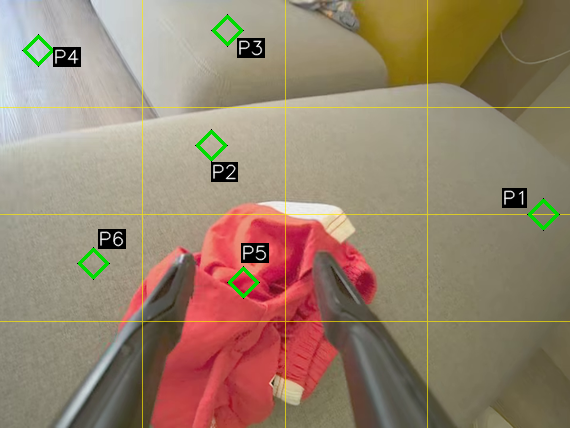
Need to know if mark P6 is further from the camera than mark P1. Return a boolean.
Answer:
false
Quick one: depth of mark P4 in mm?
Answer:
1012 mm
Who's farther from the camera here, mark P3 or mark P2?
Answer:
mark P3
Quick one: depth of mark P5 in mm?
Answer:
218 mm
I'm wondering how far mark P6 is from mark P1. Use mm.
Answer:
655 mm
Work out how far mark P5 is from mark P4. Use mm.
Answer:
1396 mm
